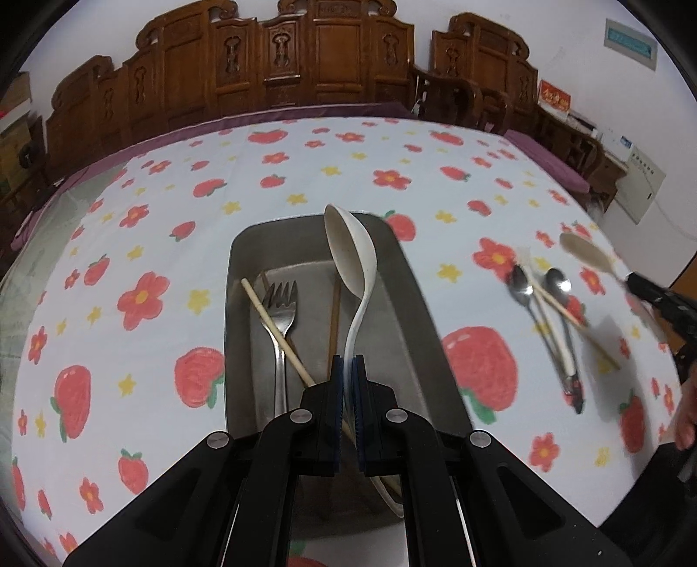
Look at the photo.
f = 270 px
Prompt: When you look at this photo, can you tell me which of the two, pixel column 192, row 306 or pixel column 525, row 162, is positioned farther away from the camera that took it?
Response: pixel column 525, row 162

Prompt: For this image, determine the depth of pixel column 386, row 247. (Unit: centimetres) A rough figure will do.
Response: 21

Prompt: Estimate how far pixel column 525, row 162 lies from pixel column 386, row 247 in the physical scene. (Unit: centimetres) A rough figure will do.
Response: 56

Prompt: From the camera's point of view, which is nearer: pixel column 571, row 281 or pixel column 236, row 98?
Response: pixel column 571, row 281

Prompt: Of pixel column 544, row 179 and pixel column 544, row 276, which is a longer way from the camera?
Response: pixel column 544, row 179

